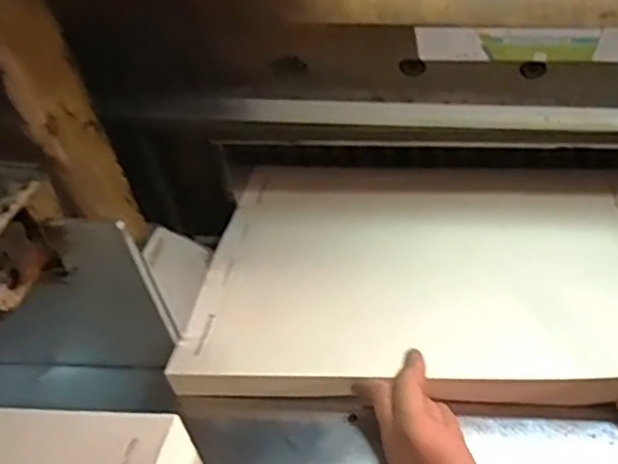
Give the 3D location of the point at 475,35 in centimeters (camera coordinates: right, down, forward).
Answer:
(12.6, -14.6, 48.3)

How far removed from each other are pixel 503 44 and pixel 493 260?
246 millimetres

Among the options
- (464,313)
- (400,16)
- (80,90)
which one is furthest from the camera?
(464,313)

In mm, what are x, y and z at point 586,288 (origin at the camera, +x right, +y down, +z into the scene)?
(270, 53, 585)

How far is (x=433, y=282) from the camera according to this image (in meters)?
0.658

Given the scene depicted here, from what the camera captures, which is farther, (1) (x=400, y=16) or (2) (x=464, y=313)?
(2) (x=464, y=313)

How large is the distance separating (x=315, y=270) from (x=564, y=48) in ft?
1.060

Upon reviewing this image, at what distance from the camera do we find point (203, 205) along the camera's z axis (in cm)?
73.0

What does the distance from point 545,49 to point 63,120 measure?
0.371 metres

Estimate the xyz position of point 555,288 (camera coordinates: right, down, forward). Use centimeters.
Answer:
(24.5, 5.5, 60.2)

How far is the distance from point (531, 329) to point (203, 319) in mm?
305

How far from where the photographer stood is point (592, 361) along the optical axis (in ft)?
1.673

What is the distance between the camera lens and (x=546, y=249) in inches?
25.08

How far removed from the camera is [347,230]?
2.345 feet

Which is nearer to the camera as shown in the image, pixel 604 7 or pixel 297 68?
pixel 604 7

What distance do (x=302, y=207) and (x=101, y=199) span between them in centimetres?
22.2

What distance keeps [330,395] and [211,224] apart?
10.64 inches

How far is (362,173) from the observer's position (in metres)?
0.767

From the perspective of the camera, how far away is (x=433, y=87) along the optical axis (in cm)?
57.0

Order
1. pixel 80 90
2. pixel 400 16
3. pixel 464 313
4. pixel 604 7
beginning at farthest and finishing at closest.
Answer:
pixel 464 313, pixel 80 90, pixel 400 16, pixel 604 7

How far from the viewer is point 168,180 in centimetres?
72.3

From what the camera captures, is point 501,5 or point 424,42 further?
point 424,42

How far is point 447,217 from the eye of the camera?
0.708 metres
